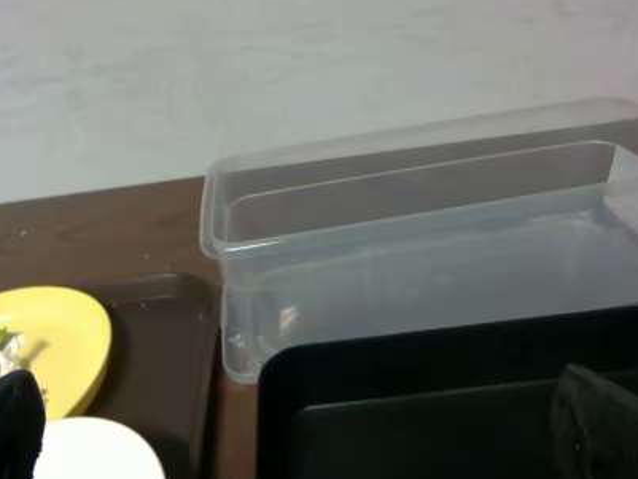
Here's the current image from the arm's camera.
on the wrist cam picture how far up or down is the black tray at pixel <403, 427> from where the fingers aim Down by 6 in.
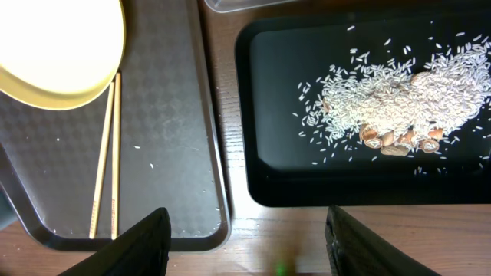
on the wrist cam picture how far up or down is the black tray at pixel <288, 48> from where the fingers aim Up by 2 in.
